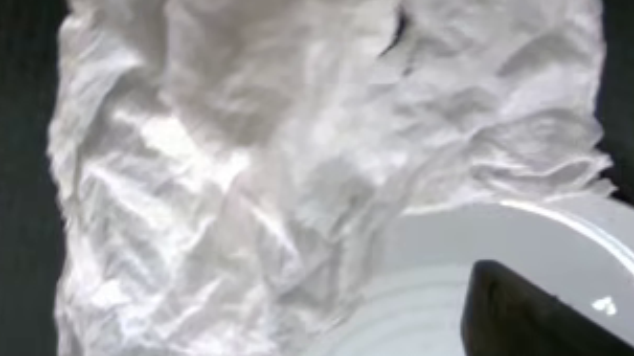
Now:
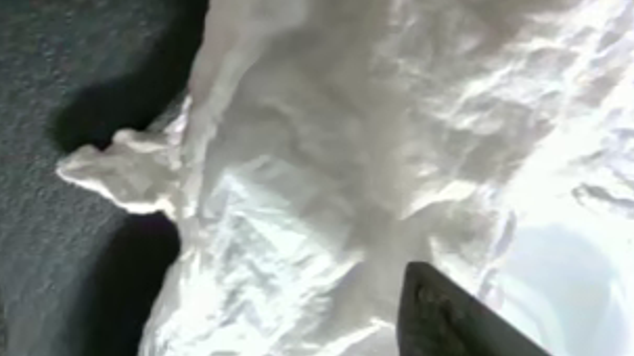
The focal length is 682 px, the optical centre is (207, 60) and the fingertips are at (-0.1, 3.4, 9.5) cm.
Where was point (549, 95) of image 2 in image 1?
[285, 77]
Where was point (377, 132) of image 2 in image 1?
[186, 125]
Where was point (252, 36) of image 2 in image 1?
[98, 73]
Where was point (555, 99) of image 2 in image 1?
[291, 80]
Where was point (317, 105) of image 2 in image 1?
[152, 114]
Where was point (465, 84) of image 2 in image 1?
[227, 80]
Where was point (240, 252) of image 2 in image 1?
[114, 224]
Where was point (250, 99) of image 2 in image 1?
[107, 115]
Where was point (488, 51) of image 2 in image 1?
[237, 55]
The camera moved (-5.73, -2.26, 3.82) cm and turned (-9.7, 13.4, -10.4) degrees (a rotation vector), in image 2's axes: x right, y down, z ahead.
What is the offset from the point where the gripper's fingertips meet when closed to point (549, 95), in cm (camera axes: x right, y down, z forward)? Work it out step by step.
Same point in image 1: (285, 77)
Lens distortion: small
With the camera's turn undone = (285, 77) rotated by (9.7, -13.4, 10.4) degrees = (131, -40)
Parallax in x = 131 - 549 = -418 px
Pixels from centre = 131 - 207 = -76 px
Depth = (focal length × move right - pixels from centre × move ahead) / parallax = (682 × (-5.73) - (-76) × 3.82) / (-418) = (-3907.86 - (-290.32)) / (-418) = -3617.54 / (-418) = 8.7 cm
Right of the camera = (x - centre x) × depth / focal length = (549 - 207) × 8.7 / 682 = 4.4 cm
Down from the camera = (y - centre y) × depth / focal length = (95 - 60) × 8.7 / 682 = 0.4 cm
Offset = (right, down, depth) - fingertips = (4.4, 0.4, 8.7) - (-0.1, 3.4, 9.5) = (4.5, -3.0, -0.8) cm
Between the fingers? no
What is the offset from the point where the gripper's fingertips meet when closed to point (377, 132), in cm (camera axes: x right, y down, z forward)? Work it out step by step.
Same point in image 1: (186, 125)
Lens distortion: small
With the camera's turn undone = (186, 125) rotated by (9.7, -13.4, 10.4) degrees = (22, -10)
Parallax in x = 22 - 377 = -355 px
Pixels from centre = 22 - 207 = -185 px
Depth = (focal length × move right - pixels from centre × move ahead) / parallax = (682 × (-5.73) - (-185) × 3.82) / (-355) = (-3907.86 - (-706.7)) / (-355) = -3201.16 / (-355) = 9.0 cm
Right of the camera = (x - centre x) × depth / focal length = (377 - 207) × 9.0 / 682 = 2.2 cm
Down from the camera = (y - centre y) × depth / focal length = (132 - 60) × 9.0 / 682 = 1.0 cm
Offset = (right, down, depth) - fingertips = (2.2, 1.0, 9.0) - (-0.1, 3.4, 9.5) = (2.3, -2.4, -0.5) cm
Between the fingers? no
